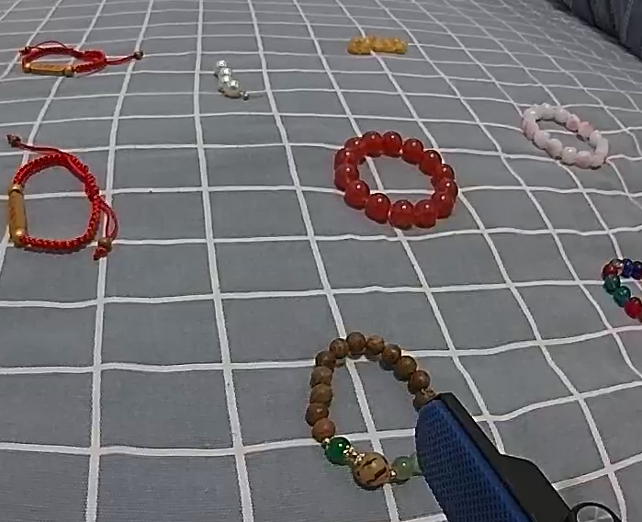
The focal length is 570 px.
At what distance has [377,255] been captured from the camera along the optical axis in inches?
10.89

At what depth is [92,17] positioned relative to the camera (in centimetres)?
46.6

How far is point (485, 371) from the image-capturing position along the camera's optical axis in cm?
23.5

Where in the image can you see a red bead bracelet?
(395, 179)

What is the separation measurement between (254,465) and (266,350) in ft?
0.170

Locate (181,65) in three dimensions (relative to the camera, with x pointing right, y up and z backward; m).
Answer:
(-0.100, 0.147, -0.396)

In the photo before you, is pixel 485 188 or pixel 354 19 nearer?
pixel 485 188

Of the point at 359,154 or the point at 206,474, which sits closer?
the point at 206,474

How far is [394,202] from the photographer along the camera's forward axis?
11.82 inches

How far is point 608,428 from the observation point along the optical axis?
217 mm

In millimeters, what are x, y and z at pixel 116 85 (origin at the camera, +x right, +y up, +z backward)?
(-138, 122, -360)

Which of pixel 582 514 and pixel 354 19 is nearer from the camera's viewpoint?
pixel 582 514

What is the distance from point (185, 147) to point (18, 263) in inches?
4.71

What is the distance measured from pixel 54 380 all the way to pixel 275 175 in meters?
0.164

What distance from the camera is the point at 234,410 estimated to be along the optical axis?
0.198 metres

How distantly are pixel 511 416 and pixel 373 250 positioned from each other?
106mm

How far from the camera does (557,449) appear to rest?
20.7 centimetres

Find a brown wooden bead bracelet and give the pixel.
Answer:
(366, 416)

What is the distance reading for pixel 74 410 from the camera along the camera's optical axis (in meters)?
0.184
